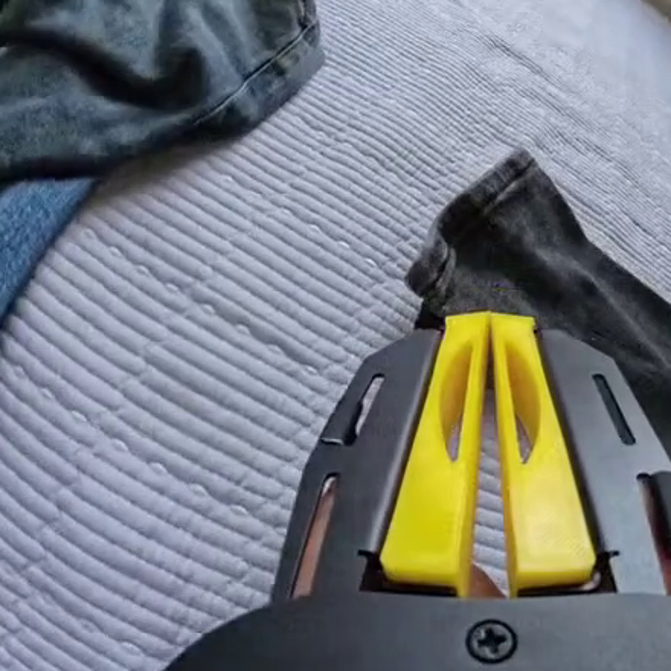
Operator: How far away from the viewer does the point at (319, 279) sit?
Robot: About 24.1 centimeters from the camera.
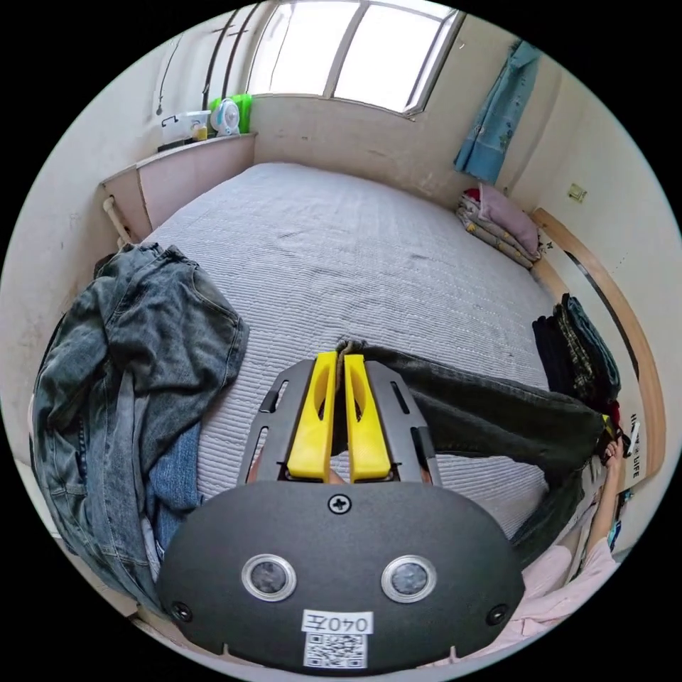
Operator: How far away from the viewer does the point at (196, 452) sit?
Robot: About 24.5 centimeters from the camera.
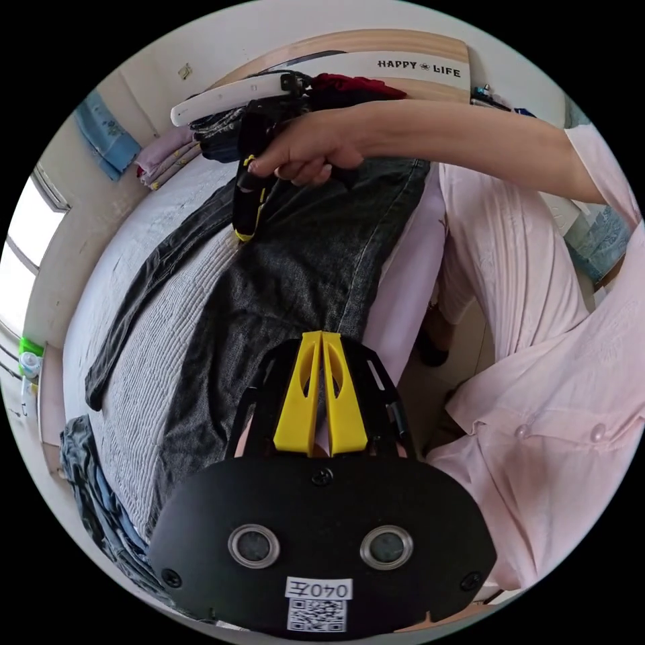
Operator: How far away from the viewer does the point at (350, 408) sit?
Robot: About 7.5 centimeters from the camera.
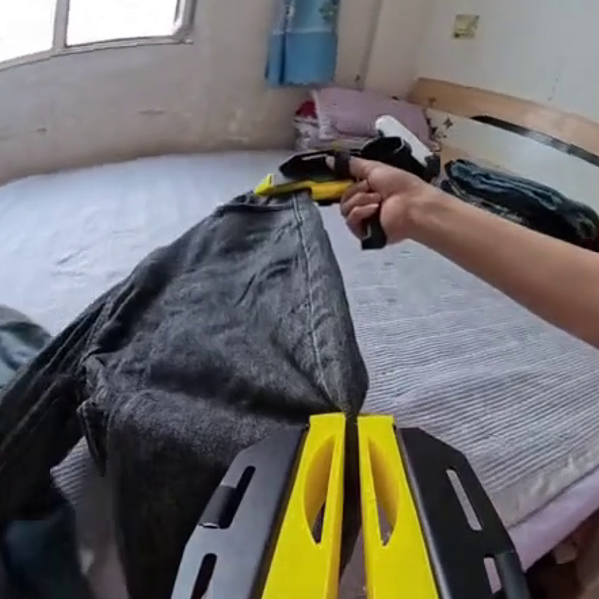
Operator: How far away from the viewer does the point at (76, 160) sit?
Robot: About 197.5 centimeters from the camera.
